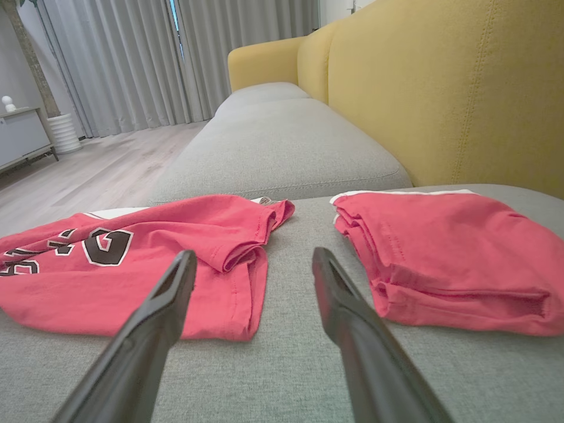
Give me the depth of the yellow backrest at column 461, row 87. [inches] Round it. -> 19 inches
Check which of the folded garment at column 461, row 259 and the spot at pixel column 260, row 272 is farther from the camera. -> The spot at pixel column 260, row 272
How much depth separates the spot at pixel column 494, row 337 from the spot at pixel column 36, row 141 in inches? Round it. -> 83 inches
